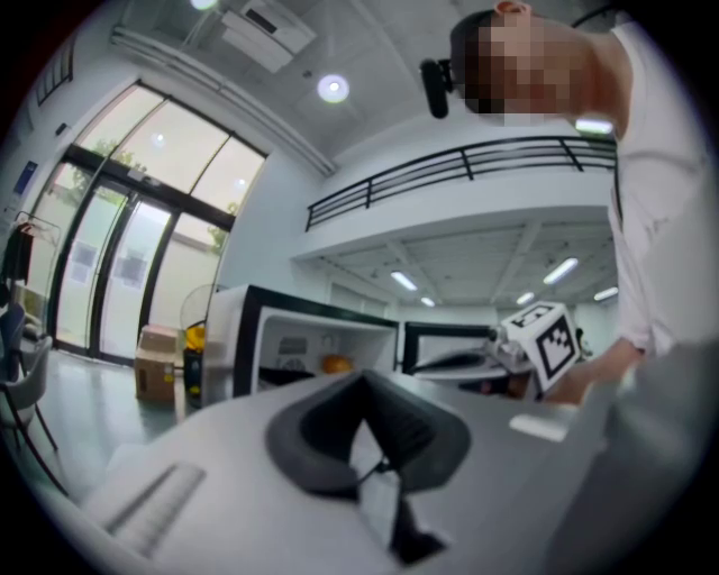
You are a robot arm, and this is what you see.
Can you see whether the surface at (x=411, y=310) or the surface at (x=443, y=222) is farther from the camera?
From the camera's viewpoint, the farther of the surface at (x=411, y=310) and the surface at (x=443, y=222) is the surface at (x=411, y=310).
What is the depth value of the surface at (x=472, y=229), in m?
The camera's distance to the surface at (x=472, y=229) comes out to 2.13 m.
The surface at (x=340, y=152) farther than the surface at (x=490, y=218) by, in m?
Along the optical axis, the surface at (x=340, y=152) is offset behind the surface at (x=490, y=218) by 1.80 m.
